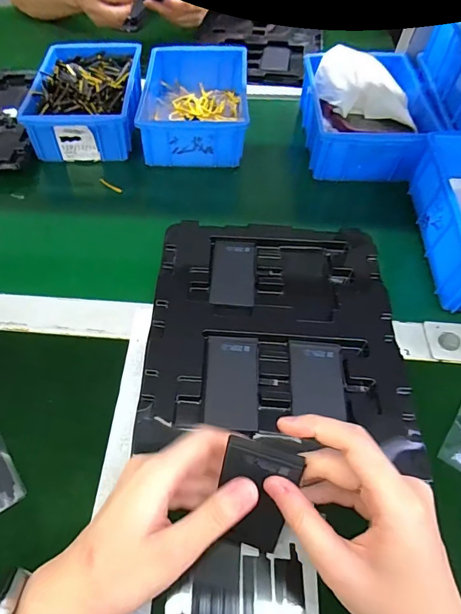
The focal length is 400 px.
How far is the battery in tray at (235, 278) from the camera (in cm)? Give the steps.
Opposite edges: (232, 241), (232, 306)
Real span ≈ 6.7 cm
Span in pixels = 306 − 241 = 65 px
Distance from the camera = focal length × real span ÷ span in pixels = 400 × 6.7 ÷ 65 = 41.2 cm
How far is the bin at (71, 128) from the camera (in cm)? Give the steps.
Opposite edges: (21, 104), (138, 103)
Real span ≈ 16.7 cm
Span in pixels = √((138 − 21)² + (104 − 103)²) = 117 px
Distance from the camera = focal length × real span ÷ span in pixels = 400 × 16.7 ÷ 117 = 57.1 cm
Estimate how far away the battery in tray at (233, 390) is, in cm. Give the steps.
Opposite edges: (230, 337), (230, 430)
Real span ≈ 8.0 cm
Span in pixels = 430 − 337 = 93 px
Distance from the camera = focal length × real span ÷ span in pixels = 400 × 8.0 ÷ 93 = 34.4 cm
